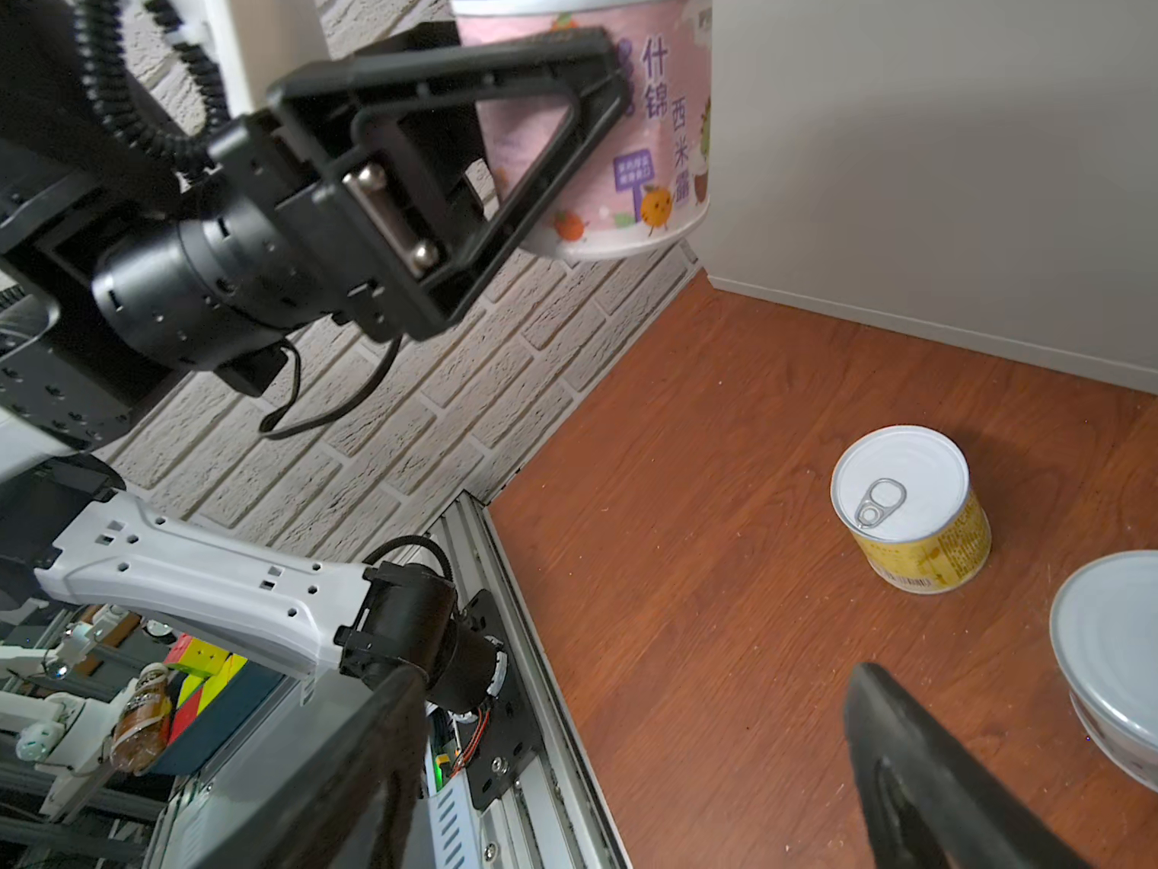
To grasp the small yellow can, what opening width is needed? No need to be exact.
Answer: ~0.07 m
